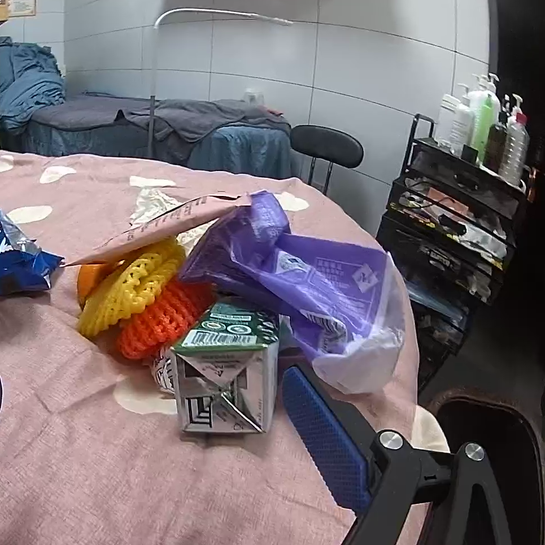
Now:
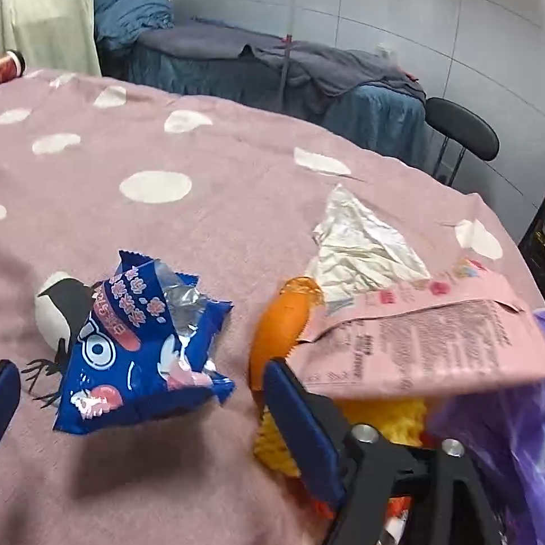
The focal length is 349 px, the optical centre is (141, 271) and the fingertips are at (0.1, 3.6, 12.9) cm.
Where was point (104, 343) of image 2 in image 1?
out of view
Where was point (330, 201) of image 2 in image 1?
[139, 197]
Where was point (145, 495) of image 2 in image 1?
[3, 347]
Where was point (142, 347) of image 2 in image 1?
out of view
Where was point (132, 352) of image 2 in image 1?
out of view
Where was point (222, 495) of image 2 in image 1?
[49, 339]
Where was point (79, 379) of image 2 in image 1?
out of view
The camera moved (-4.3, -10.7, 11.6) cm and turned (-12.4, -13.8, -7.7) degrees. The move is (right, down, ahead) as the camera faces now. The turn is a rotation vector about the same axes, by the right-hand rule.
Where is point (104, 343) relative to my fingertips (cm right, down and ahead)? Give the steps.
Same point in image 1: out of view, so can't triangulate
Estimated depth ≈ 12.7 cm
Right of the camera = (x - centre x) × depth / focal length = (104 - 141) × 12.7 / 349 = -1.3 cm
Down from the camera = (y - centre y) × depth / focal length = (343 - 271) × 12.7 / 349 = 2.6 cm
From the fingertips = (right, down, depth) - fingertips = (-1.3, 2.6, 12.7) - (0.1, 3.6, 12.9) = (-1.4, -1.0, -0.2) cm
Between the fingers? yes
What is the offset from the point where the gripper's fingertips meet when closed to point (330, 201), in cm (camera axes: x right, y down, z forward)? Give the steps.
Same point in image 1: (139, 197)
Lens distortion: too large to triangulate
Estimated depth ≈ 24.9 cm
Right of the camera ≈ 15.3 cm
Down from the camera ≈ -5.7 cm
From the fingertips = (right, down, depth) - fingertips = (15.3, -5.7, 24.9) - (0.1, 3.6, 12.9) = (15.2, -9.3, 12.0) cm
Between the fingers? no
